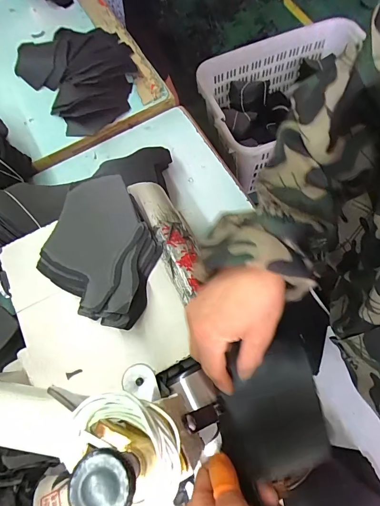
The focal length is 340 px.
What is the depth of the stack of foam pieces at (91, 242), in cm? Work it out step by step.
Edges: (133, 198), (78, 312)
Actual size: about 14.5 cm
Apparent size = sqrt((133 - 78)^2 + (312 - 198)^2) = 127 px
Depth = focal length * actual size / apparent size = 340 * 14.5 / 127 = 38.8 cm
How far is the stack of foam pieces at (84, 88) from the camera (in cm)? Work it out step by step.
Edges: (14, 72), (138, 72)
Actual size: about 25.9 cm
Apparent size = 138 - 14 = 124 px
Depth = focal length * actual size / apparent size = 340 * 25.9 / 124 = 71.0 cm
